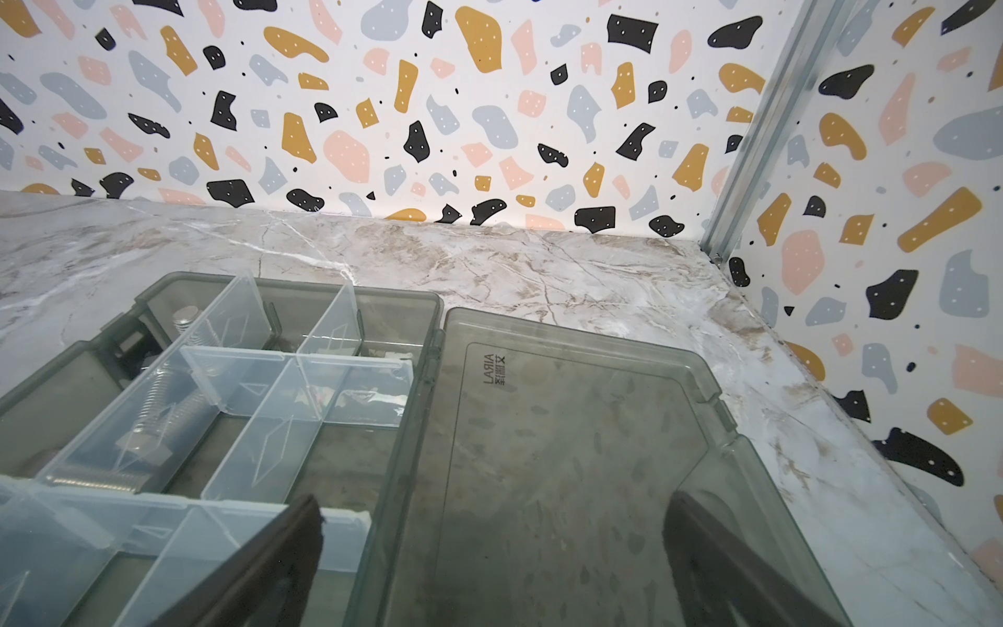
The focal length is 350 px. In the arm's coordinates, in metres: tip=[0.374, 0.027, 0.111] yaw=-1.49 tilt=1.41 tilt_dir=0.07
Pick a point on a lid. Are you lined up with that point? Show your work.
Lid: at (569, 433)
Going straight down, the gripper lands: below the picture
Error right in the picture ≈ 0.058 m
Error up in the picture ≈ 0.095 m
Picture right, in the arm's axes = (cos(yaw), sin(yaw)) = (cos(-1.49), sin(-1.49)) = (0.081, -0.997)
Picture up, in the arm's axes = (-sin(yaw), cos(yaw)) = (0.997, 0.081)
Move = error right × picture right + error up × picture up = 0.058 × (0.081, -0.997) + 0.095 × (0.997, 0.081) = (0.099, -0.050) m
Target = tip + move = (0.374, 0.027) + (0.099, -0.050) = (0.473, -0.023) m
Distance to move = √(0.099² + (-0.050)²) = 0.111 m
Lined up (within 0.02 m)? 0.111 ≥ 0.02, so no
